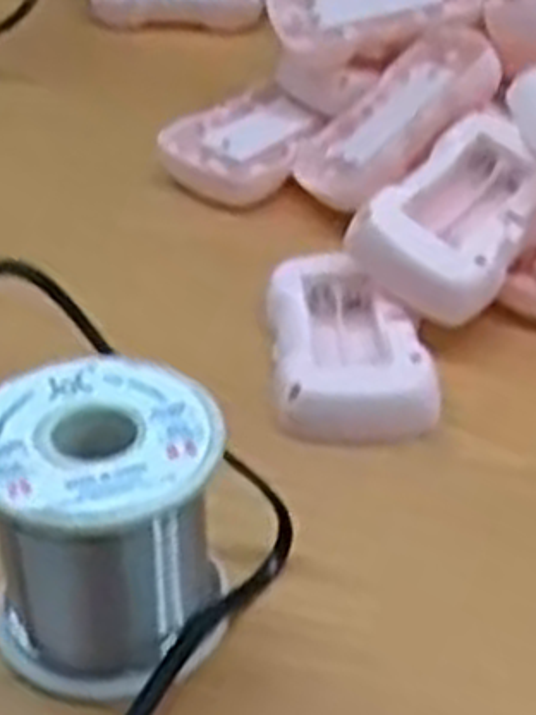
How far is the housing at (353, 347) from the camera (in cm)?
45.4
